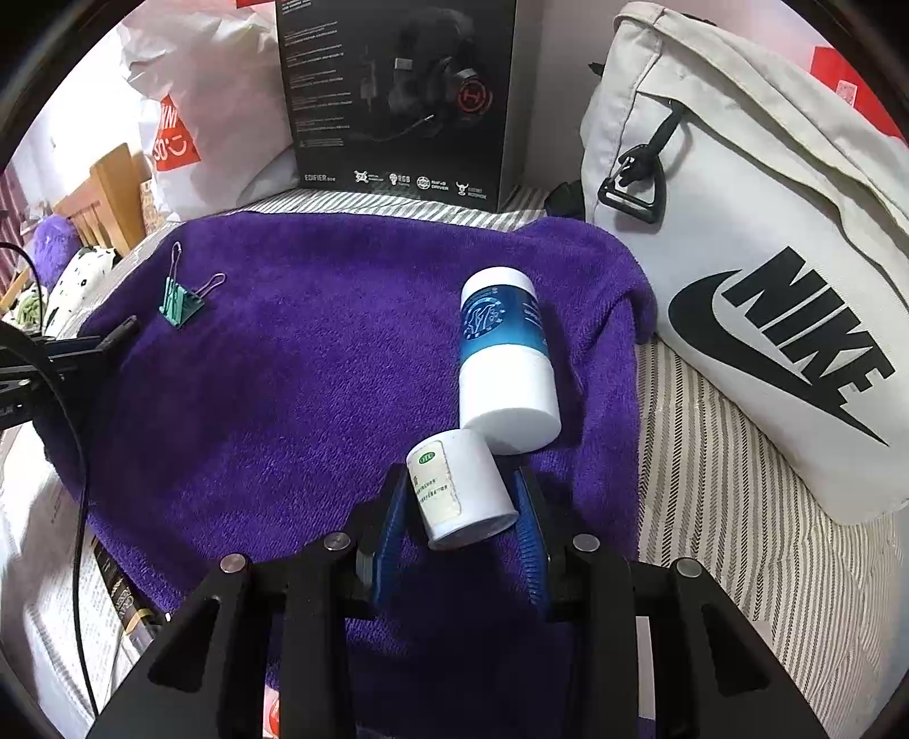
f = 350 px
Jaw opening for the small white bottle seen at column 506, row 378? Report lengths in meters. 0.032 m
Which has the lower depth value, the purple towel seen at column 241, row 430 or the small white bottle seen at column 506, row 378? the small white bottle
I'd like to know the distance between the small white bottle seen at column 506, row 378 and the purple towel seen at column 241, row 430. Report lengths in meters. 0.119 m
